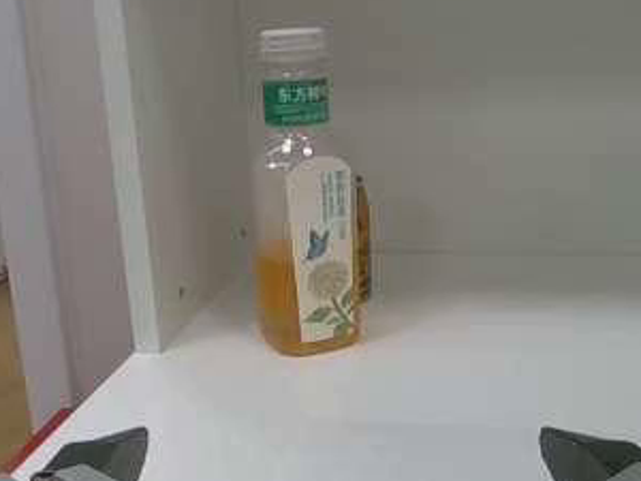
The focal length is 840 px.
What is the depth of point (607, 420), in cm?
44.7
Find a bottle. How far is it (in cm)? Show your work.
Location: (302, 180)
Edge pixels: (295, 28), (310, 353)
Apparent size = sqrt((310 - 295)^2 + (353 - 28)^2) = 325 px
Physical size: about 20.2 cm
Distance from the camera = focal length * physical size / apparent size = 840 * 20.2 / 325 = 52.2 cm
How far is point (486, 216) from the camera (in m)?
0.73
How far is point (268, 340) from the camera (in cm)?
56.2
